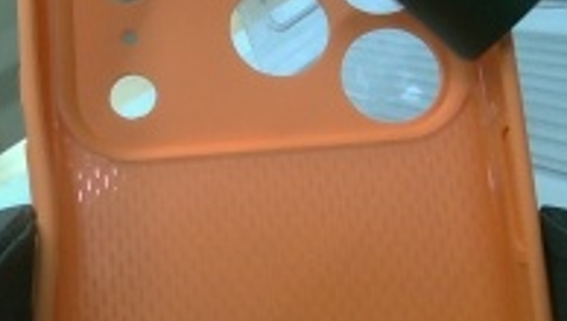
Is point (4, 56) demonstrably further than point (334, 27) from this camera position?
Yes

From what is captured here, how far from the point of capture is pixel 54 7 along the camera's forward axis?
3.61 inches

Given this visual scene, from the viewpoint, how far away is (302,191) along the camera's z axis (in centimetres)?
9.2

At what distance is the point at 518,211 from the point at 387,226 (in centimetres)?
1.8

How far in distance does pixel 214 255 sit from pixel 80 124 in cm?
2.7

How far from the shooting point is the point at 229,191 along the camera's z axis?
91 millimetres

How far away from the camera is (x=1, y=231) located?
79 millimetres

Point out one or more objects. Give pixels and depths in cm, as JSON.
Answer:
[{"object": "case", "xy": [290, 293], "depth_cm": 8.9}]

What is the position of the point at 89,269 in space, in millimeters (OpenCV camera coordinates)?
(-27, 15, 86)

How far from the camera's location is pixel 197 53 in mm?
96

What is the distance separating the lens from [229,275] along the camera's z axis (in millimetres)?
88

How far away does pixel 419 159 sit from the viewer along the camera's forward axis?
94mm

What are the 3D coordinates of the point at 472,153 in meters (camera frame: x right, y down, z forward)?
(0.027, -0.001, 0.095)

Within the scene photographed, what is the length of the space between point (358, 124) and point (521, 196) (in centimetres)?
2.5

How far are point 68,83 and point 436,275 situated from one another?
0.060 metres

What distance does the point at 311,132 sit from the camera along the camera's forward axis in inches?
3.75

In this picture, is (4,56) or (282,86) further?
(4,56)
